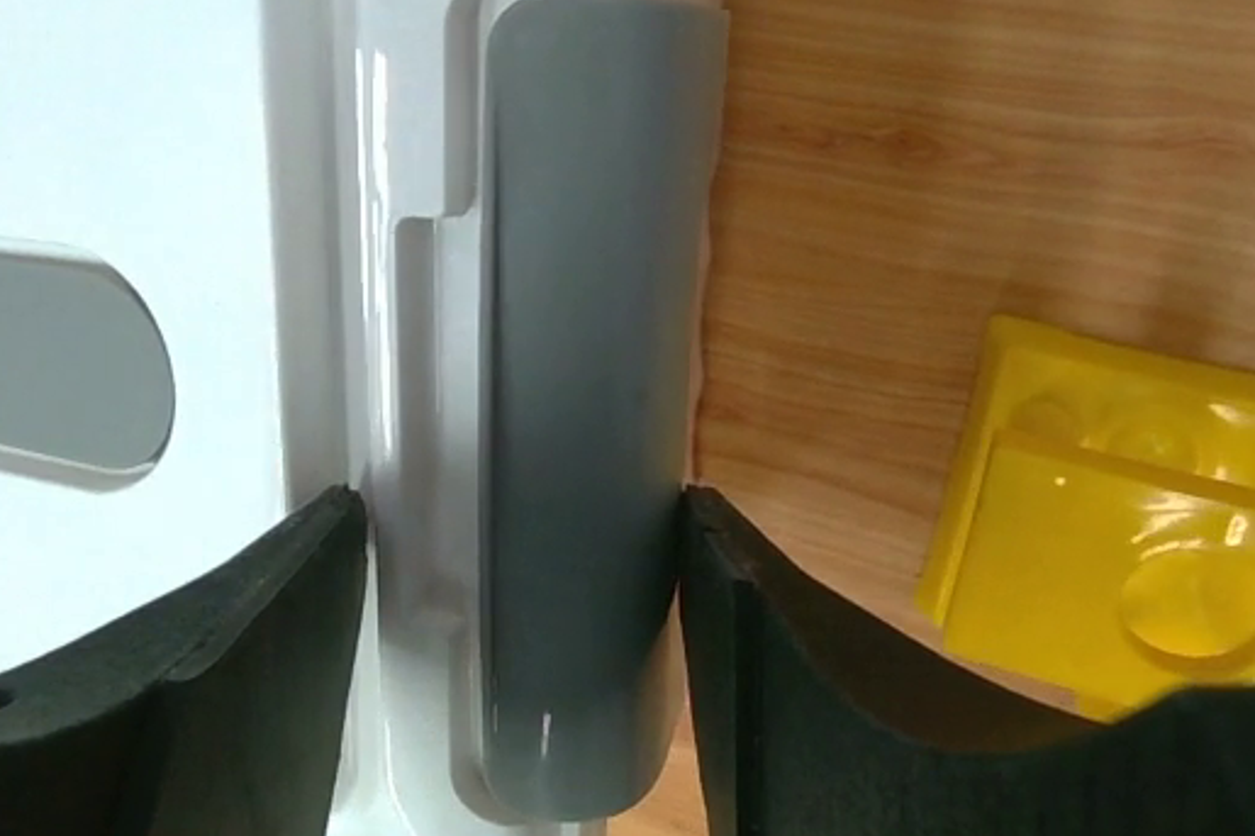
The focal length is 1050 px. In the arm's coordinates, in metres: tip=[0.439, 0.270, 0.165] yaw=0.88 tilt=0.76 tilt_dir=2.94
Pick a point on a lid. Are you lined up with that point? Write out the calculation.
Lid: at (8, 142)
Where the gripper would land if it went straight down: (521, 511)
Offset right in the picture ≈ -0.070 m
Offset up in the picture ≈ 0.051 m
Picture right, in the arm's axes = (cos(yaw), sin(yaw)) = (cos(0.88), sin(0.88)) = (0.637, 0.771)
Picture up, in the arm's axes = (-sin(yaw), cos(yaw)) = (-0.771, 0.637)
Move = offset right × picture right + offset up × picture up = -0.070 × (0.637, 0.771) + 0.051 × (-0.771, 0.637) = (-0.084, -0.021) m
New position = tip + move = (0.439, 0.270) + (-0.084, -0.021) = (0.355, 0.249) m
Distance to move = √((-0.084)² + (-0.021)²) = 0.087 m
Lined up (within 0.02 m)? 0.087 ≥ 0.02, so no
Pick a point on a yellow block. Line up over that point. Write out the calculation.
Yellow block: at (1214, 525)
Where the gripper would land if it went straight down: (521, 511)
Offset right in the picture ≈ 0.093 m
Offset up in the picture ≈ -0.005 m
Picture right, in the arm's axes = (cos(yaw), sin(yaw)) = (cos(0.88), sin(0.88)) = (0.637, 0.771)
Picture up, in the arm's axes = (-sin(yaw), cos(yaw)) = (-0.771, 0.637)
Move = offset right × picture right + offset up × picture up = 0.093 × (0.637, 0.771) + (-0.005) × (-0.771, 0.637) = (0.063, 0.069) m
New position = tip + move = (0.439, 0.270) + (0.063, 0.069) = (0.502, 0.339) m
Distance to move = √(0.063² + 0.069²) = 0.093 m
Lined up already (within 0.02 m)? 0.093 ≥ 0.02, so no
